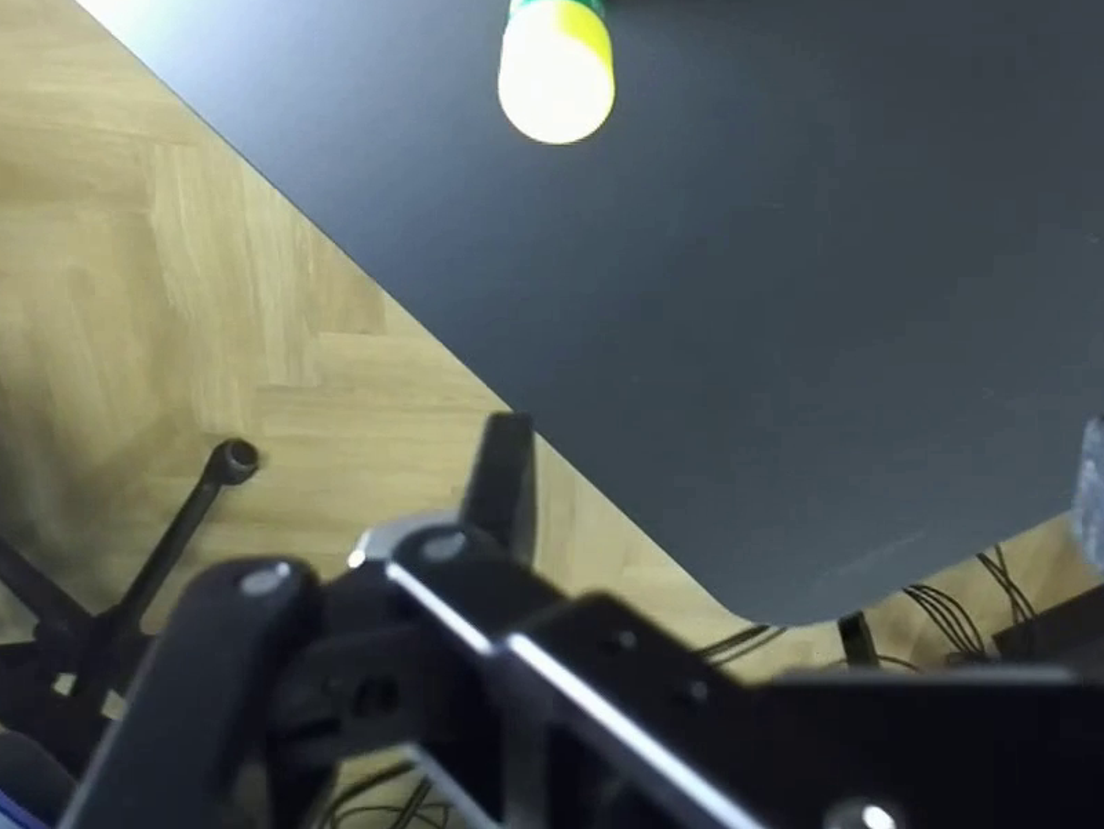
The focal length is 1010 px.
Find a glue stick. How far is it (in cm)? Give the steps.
Position in the image: (556, 37)
Opposite edges: (505, 33), (608, 33)
Apparent size = 608 − 505 = 103 px
Physical size ≈ 2.8 cm
Depth = focal length × physical size / apparent size = 1010 × 2.8 / 103 = 27.5 cm
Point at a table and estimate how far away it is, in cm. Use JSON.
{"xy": [908, 291], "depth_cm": 45.3}
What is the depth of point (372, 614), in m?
0.112
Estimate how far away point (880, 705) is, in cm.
9.3
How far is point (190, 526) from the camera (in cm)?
142.4
